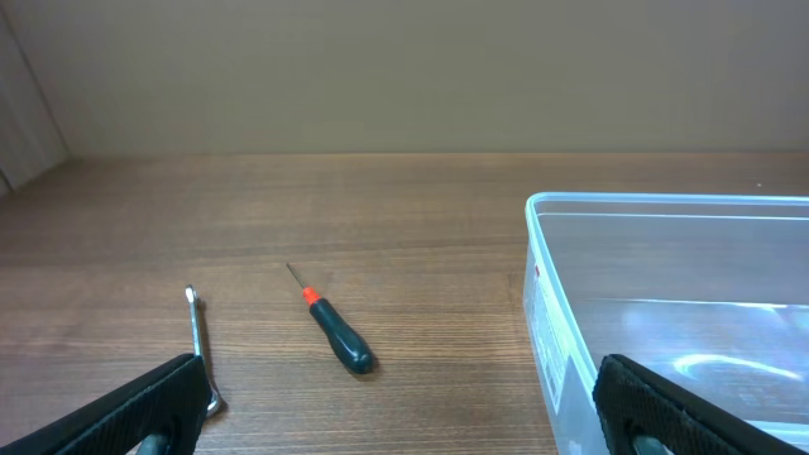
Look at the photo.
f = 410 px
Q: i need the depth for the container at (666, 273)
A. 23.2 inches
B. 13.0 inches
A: B. 13.0 inches
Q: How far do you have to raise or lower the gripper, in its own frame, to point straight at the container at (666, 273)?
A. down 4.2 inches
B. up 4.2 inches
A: A. down 4.2 inches
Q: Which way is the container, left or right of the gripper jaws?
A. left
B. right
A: B. right
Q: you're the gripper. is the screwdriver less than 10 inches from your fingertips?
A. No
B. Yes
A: B. Yes
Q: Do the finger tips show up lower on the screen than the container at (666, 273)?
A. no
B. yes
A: B. yes
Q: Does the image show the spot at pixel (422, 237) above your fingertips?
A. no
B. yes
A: B. yes
